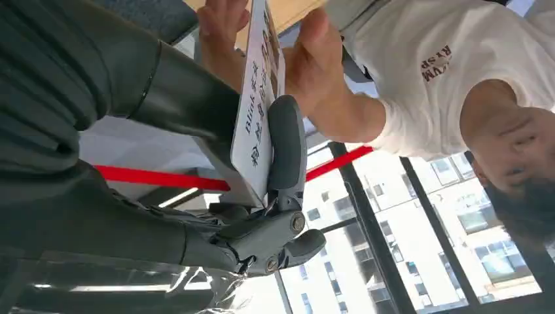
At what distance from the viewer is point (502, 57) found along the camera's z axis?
0.621 meters

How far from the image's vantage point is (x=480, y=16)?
2.151 feet

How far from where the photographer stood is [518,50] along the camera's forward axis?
24.47 inches

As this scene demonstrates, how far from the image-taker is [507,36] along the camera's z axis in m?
0.630
